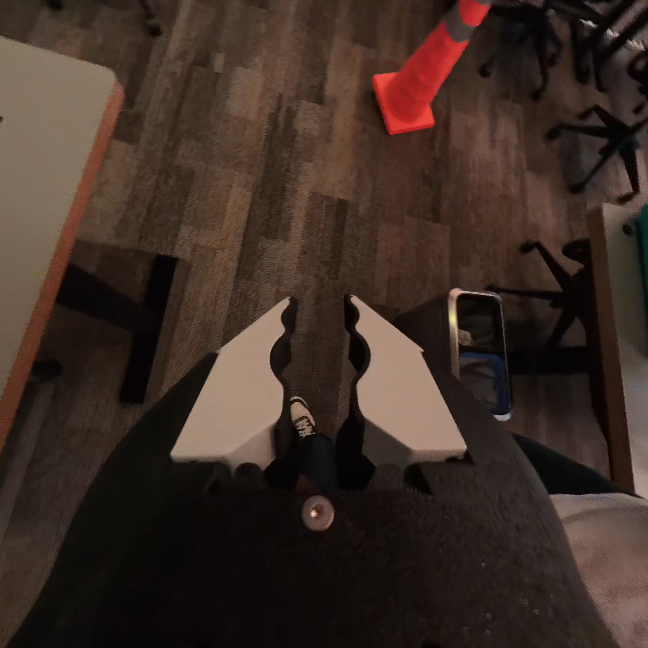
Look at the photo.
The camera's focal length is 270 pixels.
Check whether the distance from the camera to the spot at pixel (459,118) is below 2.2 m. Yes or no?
Yes

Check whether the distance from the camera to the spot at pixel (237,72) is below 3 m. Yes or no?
Yes

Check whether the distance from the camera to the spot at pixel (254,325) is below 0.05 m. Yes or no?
No

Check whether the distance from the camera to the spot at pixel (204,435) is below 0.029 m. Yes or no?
No

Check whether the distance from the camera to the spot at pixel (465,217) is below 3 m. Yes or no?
Yes

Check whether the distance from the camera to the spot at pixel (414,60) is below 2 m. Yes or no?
Yes

